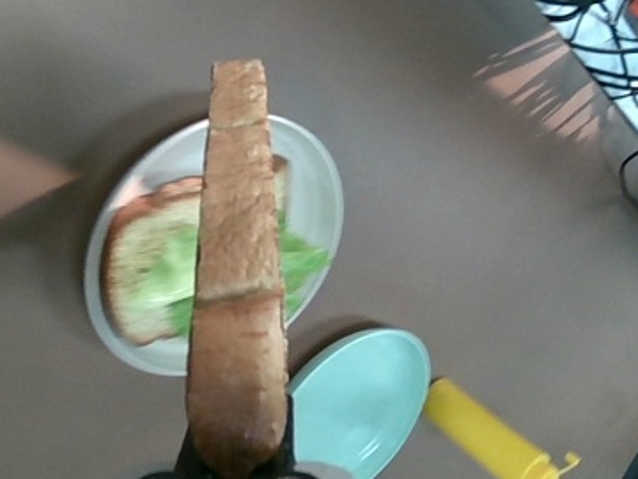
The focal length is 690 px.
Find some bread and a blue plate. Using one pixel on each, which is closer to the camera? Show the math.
Bread: pixel (238, 345), depth ≈ 13.5 cm
Blue plate: pixel (360, 392), depth ≈ 67.4 cm
Comparison: 13.5 < 67.4
Closer: bread
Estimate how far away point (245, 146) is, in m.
0.181
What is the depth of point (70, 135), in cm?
41.2
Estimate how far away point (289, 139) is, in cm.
48.7
